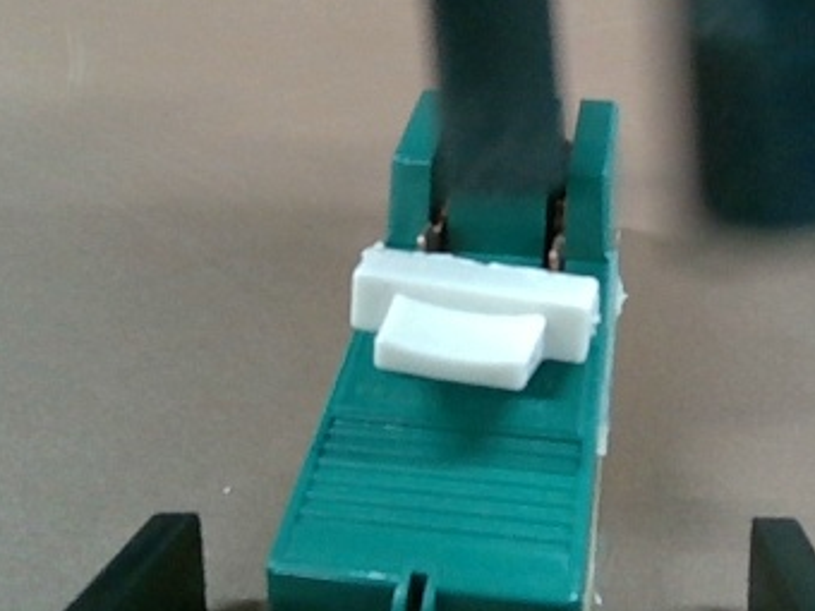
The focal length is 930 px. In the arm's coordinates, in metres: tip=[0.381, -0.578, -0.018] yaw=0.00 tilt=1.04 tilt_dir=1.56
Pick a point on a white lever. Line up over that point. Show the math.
White lever: pixel (468, 319)
Spot straight below the gripper: (476, 569)
Offset right in the image ≈ 0.000 m
Offset up in the image ≈ 0.016 m
Image right, in the arm's axes = (cos(yaw), sin(yaw)) = (cos(0.00), sin(0.00)) = (1.000, 0.000)
Image up, in the arm's axes = (-sin(yaw), cos(yaw)) = (0.000, 1.000)
Move = offset right × image right + offset up × image up = 0.000 × (1.000, 0.000) + 0.016 × (0.000, 1.000) = (0.000, 0.016) m
New position = tip + move = (0.381, -0.578) + (0.000, 0.016) = (0.381, -0.562) m
Length of the move = √(0.000² + 0.016²) = 0.016 m
Lined up before moving (within 0.02 m)? 0.016 < 0.02, so yes
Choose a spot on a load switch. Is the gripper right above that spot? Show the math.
Load switch: pixel (454, 497)
Spot straight below the gripper: (476, 569)
Offset right in the image ≈ -0.001 m
Offset up in the image ≈ -0.012 m (measured parallel to the ground, though from here the point appears above the landing spot)
Image right, in the arm's axes = (cos(yaw), sin(yaw)) = (cos(0.00), sin(0.00)) = (1.000, 0.000)
Image up, in the arm's axes = (-sin(yaw), cos(yaw)) = (0.000, 1.000)
Move = offset right × image right + offset up × image up = -0.001 × (1.000, 0.000) + (-0.012) × (0.000, 1.000) = (-0.001, -0.012) m
New position = tip + move = (0.381, -0.578) + (-0.001, -0.012) = (0.380, -0.590) m
Length of the move = √((-0.001)² + (-0.012)²) = 0.012 m
Lined up (within 0.02 m)? 0.012 < 0.02, so yes
